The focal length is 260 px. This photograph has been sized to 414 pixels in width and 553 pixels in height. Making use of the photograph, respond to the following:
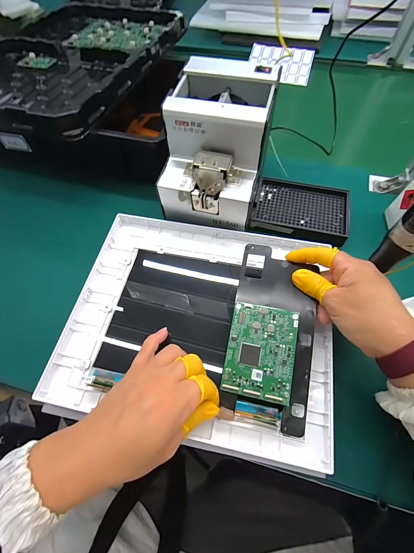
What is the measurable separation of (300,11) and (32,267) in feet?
2.77

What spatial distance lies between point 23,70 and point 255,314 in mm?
611

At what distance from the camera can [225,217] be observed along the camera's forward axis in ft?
1.16

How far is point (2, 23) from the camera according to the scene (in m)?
0.73

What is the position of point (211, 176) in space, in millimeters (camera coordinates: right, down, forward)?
(6, -124, 326)

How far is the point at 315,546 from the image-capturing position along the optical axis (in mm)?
394

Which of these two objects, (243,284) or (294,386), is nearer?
(294,386)

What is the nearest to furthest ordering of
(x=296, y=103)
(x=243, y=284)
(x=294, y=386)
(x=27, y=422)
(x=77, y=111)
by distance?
(x=27, y=422) → (x=294, y=386) → (x=243, y=284) → (x=77, y=111) → (x=296, y=103)

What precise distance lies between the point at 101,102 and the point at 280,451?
505mm

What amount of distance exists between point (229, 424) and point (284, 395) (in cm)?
6.4

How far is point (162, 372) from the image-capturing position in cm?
24.1

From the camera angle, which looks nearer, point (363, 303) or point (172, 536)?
point (363, 303)

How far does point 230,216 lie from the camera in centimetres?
35.2

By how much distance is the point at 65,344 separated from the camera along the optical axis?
0.31m

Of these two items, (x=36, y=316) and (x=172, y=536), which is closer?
(x=172, y=536)

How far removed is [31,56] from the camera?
1.634 ft

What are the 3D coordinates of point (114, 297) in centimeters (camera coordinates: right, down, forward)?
(-12.0, 2.7, 33.8)

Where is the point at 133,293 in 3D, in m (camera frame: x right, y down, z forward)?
(-0.323, 0.073, 1.151)

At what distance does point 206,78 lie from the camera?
34.6 cm

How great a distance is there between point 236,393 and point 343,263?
0.17 meters

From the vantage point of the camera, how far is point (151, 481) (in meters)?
0.44

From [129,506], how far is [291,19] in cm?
103.3

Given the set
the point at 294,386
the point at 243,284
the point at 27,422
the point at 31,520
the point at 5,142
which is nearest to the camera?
the point at 31,520
